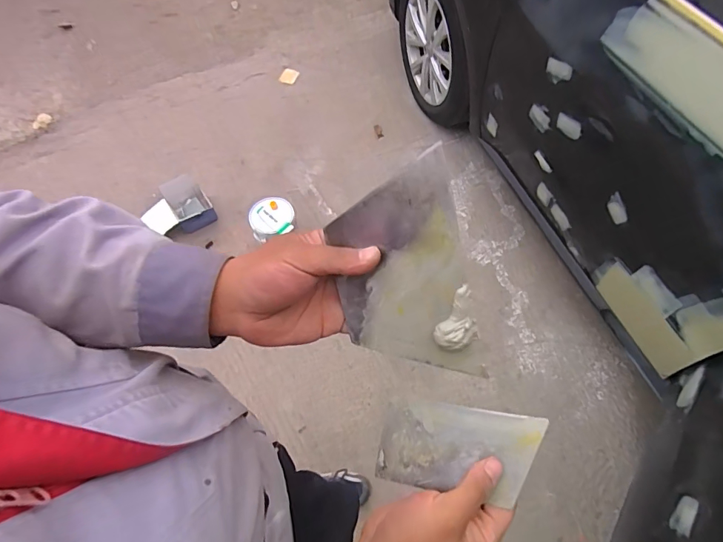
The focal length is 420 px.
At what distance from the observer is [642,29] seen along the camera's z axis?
0.840 m

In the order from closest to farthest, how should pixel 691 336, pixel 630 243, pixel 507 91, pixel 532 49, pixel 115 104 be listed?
1. pixel 691 336
2. pixel 630 243
3. pixel 532 49
4. pixel 507 91
5. pixel 115 104

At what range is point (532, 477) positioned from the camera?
1225mm

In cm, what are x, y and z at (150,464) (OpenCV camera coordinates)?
(-12.2, 11.3, 26.0)

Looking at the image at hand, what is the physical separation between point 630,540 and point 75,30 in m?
3.077

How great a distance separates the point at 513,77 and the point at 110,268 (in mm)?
1373

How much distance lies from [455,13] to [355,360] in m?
1.325

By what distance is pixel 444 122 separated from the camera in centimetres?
183.8

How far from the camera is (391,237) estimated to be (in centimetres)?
32.6

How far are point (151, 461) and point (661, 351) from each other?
48.32 inches

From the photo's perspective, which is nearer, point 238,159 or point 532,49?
point 532,49

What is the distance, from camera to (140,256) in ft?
1.086

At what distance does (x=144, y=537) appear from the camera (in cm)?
22.0

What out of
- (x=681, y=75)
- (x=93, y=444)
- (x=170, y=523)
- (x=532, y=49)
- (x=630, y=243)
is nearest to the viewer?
(x=93, y=444)

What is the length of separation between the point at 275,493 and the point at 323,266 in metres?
0.247

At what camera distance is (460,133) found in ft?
6.110

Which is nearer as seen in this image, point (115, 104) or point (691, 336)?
point (691, 336)

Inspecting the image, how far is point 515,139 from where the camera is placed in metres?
1.510

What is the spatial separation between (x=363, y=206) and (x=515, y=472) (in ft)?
0.809

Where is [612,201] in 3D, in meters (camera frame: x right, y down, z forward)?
(0.641, -0.177, 1.009)

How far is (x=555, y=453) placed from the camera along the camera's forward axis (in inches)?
49.79

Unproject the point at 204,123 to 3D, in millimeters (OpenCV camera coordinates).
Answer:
(-686, -659, 1956)

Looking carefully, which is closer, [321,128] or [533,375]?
[533,375]
